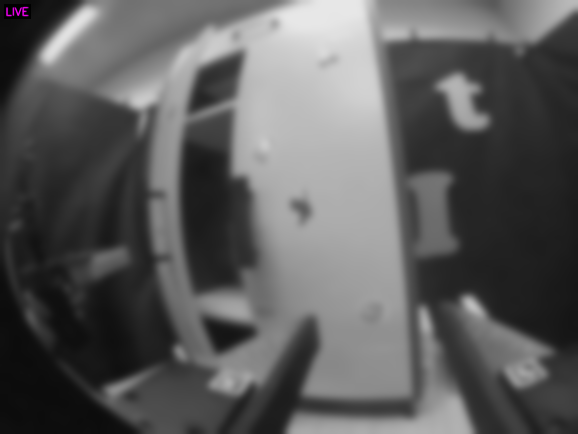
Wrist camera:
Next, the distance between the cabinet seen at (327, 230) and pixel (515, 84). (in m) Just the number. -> 1.042
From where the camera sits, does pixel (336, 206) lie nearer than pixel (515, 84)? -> Yes
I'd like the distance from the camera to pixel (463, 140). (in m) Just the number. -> 0.680
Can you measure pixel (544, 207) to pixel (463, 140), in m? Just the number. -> 0.420
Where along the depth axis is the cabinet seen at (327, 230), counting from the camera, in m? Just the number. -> 0.331
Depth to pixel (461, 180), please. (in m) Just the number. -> 0.689
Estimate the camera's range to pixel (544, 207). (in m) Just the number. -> 0.557
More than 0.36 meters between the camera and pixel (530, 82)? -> Yes
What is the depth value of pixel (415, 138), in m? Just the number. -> 0.742
